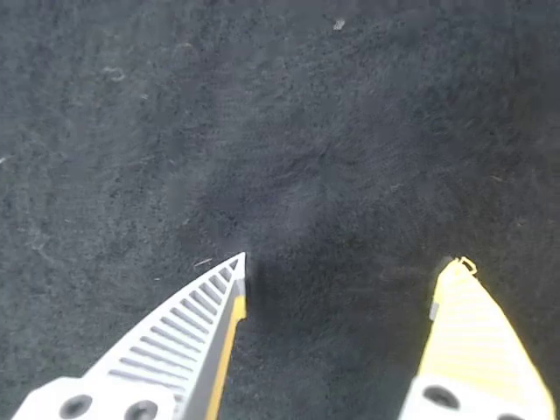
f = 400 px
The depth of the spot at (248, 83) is 12.1 cm.
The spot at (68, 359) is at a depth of 13.1 cm.
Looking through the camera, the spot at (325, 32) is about 11.9 cm away.
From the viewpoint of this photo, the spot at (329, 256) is 12.7 cm away.
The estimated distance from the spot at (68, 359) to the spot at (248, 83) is 10.6 cm.
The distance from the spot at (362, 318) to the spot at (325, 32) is 8.9 cm.
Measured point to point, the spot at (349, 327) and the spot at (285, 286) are 2.5 cm apart.
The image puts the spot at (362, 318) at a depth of 12.9 cm.
